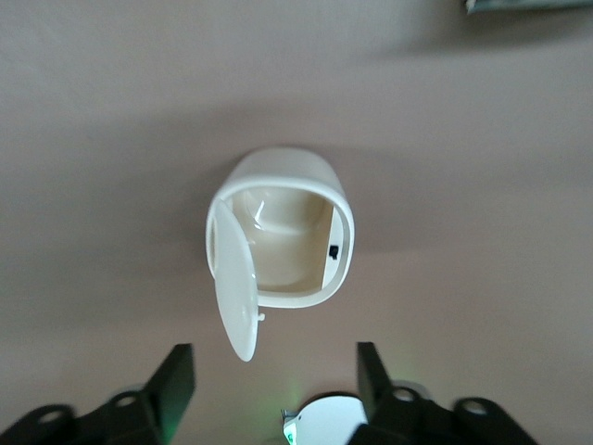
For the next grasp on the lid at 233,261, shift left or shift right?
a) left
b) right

a)

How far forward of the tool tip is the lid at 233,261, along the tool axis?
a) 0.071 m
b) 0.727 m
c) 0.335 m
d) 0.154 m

d)

